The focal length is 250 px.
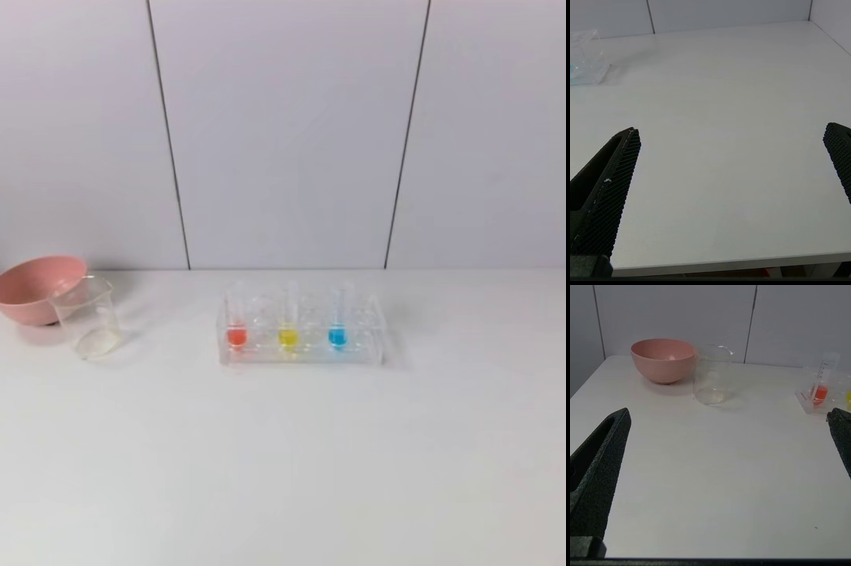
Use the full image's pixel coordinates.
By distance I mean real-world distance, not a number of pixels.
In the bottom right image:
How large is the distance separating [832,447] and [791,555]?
0.23m

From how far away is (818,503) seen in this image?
346 millimetres

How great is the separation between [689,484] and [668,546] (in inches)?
3.59

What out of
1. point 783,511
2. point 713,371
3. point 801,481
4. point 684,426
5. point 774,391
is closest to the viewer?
point 783,511

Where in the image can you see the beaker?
[713,374]

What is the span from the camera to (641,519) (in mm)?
307

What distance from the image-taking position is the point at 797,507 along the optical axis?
13.24 inches

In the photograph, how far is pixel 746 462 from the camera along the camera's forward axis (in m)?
0.40

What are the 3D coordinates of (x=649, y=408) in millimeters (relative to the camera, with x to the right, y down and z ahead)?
(-121, -35, 504)

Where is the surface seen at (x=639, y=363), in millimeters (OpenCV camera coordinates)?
(-152, -133, 536)

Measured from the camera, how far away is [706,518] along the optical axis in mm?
314

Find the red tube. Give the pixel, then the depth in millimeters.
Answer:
(821,386), 509 millimeters

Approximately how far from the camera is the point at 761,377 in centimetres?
64.4

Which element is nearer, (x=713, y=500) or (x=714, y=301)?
(x=713, y=500)

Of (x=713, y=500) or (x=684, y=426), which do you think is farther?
(x=684, y=426)

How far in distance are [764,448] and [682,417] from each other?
0.542 feet

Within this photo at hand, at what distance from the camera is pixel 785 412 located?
1.714 feet

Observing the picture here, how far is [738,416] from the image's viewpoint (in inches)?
19.62

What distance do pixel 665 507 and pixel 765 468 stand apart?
0.534 ft
